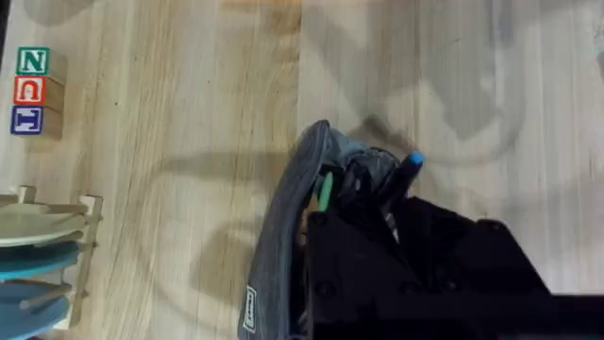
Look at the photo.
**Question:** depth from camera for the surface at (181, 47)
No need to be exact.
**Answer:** It's roughly 0.38 metres from the lens.

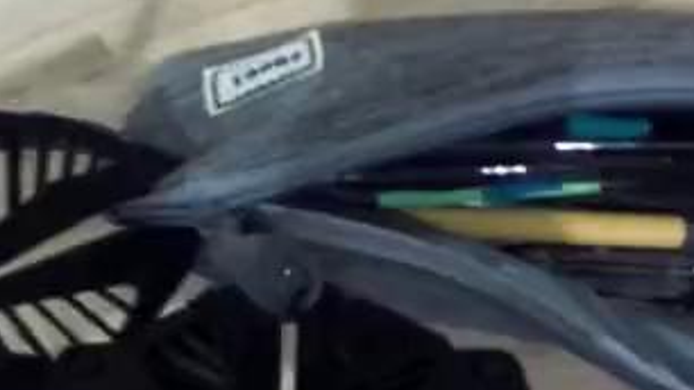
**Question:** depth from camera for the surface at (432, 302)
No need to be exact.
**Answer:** It's roughly 0.24 metres from the lens.

